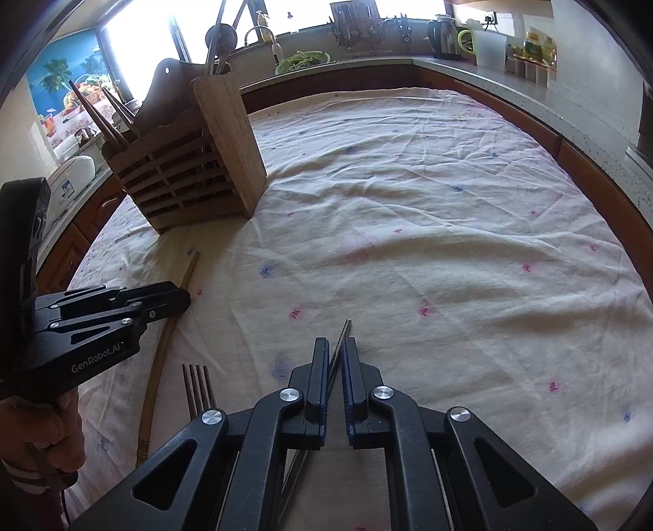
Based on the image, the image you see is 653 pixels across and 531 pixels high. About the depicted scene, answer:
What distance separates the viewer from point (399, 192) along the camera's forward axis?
19.8cm

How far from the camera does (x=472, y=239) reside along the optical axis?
0.496ft

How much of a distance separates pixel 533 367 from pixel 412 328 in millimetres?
74

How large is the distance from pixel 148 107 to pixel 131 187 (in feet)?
0.314

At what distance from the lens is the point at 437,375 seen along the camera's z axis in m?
0.109

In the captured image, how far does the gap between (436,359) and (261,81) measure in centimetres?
126.5

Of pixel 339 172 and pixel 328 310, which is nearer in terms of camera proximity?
pixel 328 310

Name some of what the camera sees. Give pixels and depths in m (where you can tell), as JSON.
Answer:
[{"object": "pale wooden chopstick", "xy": [158, 360], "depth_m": 0.143}, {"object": "white flowered tablecloth", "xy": [408, 204], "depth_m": 0.186}, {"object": "dark-tined fork", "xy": [197, 383]}, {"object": "thin metal chopstick", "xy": [345, 326], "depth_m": 0.135}, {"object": "counter", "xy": [491, 80]}, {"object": "wooden slatted utensil holder", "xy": [184, 176], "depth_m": 0.185}]

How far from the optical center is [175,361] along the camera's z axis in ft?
0.462

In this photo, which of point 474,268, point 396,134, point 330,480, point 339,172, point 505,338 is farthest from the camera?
point 396,134

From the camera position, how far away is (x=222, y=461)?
0.163ft

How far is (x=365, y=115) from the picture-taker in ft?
1.100

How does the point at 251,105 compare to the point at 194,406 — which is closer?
the point at 194,406

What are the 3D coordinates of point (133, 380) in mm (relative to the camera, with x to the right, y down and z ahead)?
(-152, 76, 136)

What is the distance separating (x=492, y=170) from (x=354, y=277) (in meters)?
0.188

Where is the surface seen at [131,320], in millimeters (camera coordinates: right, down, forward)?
(-110, 22, 105)

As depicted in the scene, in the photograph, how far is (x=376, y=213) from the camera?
0.187 meters

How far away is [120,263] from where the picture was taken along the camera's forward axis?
0.775 ft
